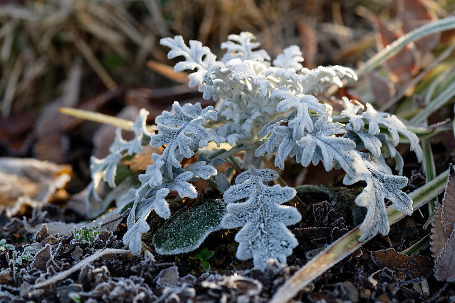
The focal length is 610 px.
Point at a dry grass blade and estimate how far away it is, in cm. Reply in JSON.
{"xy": [81, 265], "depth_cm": 31.9}
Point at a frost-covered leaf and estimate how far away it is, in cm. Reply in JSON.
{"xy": [311, 145], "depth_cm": 32.4}
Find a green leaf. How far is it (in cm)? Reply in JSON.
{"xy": [189, 228], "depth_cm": 34.2}
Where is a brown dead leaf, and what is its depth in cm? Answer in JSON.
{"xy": [402, 57], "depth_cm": 49.3}
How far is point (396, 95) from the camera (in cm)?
48.1
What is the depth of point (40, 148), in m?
0.59
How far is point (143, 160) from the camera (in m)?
0.41
